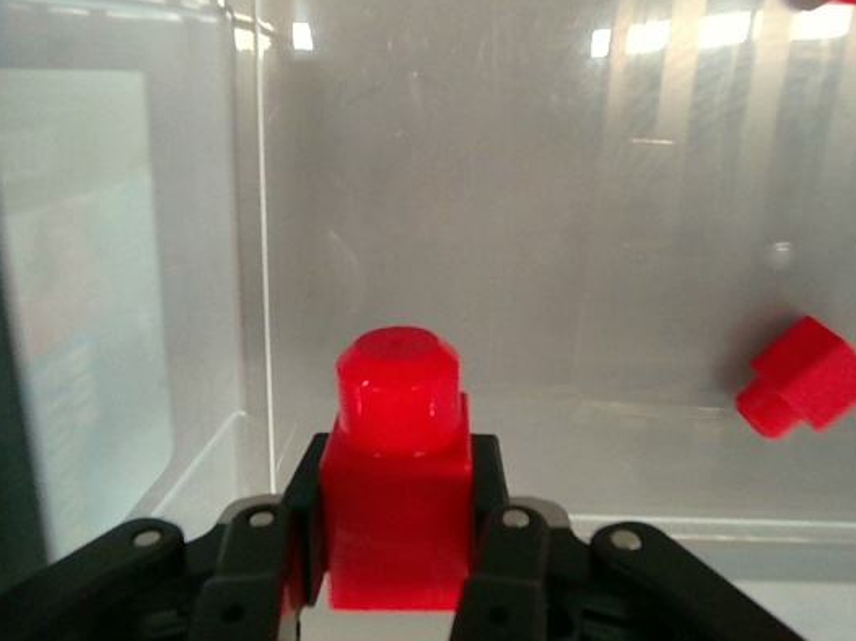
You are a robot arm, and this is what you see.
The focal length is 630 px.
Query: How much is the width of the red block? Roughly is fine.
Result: 3 centimetres
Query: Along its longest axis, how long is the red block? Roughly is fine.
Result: 6 centimetres
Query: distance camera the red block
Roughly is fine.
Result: 13 centimetres
